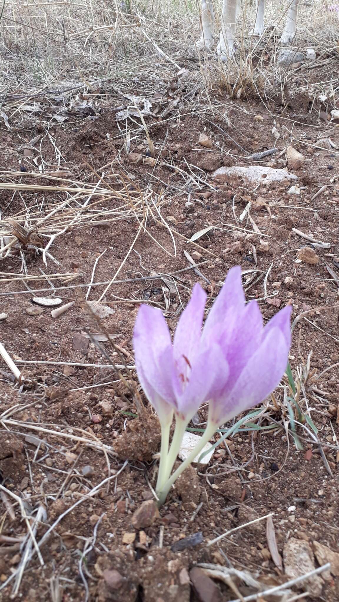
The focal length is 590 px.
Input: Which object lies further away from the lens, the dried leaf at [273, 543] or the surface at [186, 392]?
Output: dried leaf at [273, 543]
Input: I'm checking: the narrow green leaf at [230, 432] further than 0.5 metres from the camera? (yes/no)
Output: no
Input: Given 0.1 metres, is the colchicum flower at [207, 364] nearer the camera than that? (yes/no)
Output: no
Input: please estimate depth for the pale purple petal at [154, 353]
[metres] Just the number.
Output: 0.238
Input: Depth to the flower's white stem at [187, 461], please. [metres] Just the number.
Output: 0.253
